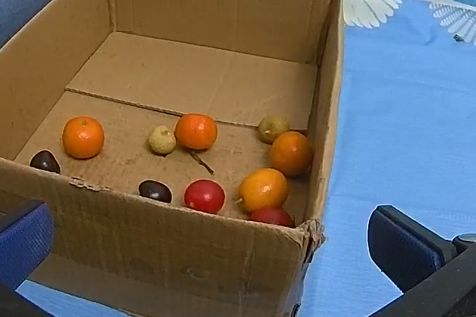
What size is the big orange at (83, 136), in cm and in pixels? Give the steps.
Real size ~ 3.8 cm
Edge pixels: (83, 116), (83, 159)
Size in pixels = 159 - 116 = 43 px
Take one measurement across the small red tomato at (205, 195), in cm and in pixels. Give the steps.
Real size ~ 3.2 cm
Edge pixels: (185, 190), (224, 200)
Size in pixels = sqrt((224 - 185)**2 + (200 - 190)**2) = 40 px
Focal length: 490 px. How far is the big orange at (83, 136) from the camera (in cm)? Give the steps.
Distance from the camera = focal length * real size / size in pixels = 490 * 3.8 / 43 = 43.3 cm
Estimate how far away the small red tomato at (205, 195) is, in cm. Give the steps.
Distance from the camera = focal length * real size / size in pixels = 490 * 3.2 / 40 = 39.2 cm
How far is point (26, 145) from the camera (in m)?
0.438
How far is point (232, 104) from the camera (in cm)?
50.0
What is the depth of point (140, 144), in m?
0.453
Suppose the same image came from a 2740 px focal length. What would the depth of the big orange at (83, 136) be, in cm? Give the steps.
Distance from the camera = focal length * real size / size in pixels = 2740 * 3.8 / 43 = 242.1 cm
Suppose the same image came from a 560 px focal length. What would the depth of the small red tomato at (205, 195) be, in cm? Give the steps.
Distance from the camera = focal length * real size / size in pixels = 560 * 3.2 / 40 = 44.8 cm
